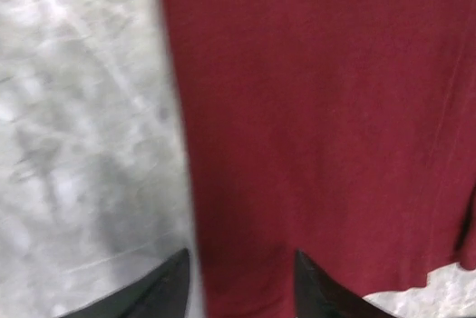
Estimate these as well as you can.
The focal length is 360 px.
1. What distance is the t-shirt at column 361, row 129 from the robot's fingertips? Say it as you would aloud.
seventy-two millimetres
